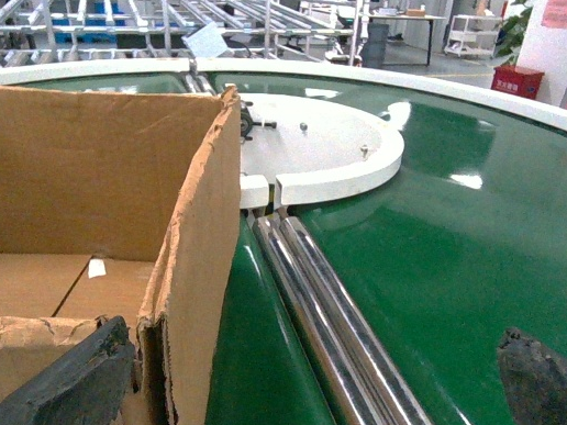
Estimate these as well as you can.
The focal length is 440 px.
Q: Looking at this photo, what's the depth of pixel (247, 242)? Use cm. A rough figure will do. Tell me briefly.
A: About 58 cm.
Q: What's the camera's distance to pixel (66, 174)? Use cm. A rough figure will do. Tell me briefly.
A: It's 44 cm away.
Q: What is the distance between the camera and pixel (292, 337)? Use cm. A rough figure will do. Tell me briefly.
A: Pixel (292, 337) sits about 42 cm away.
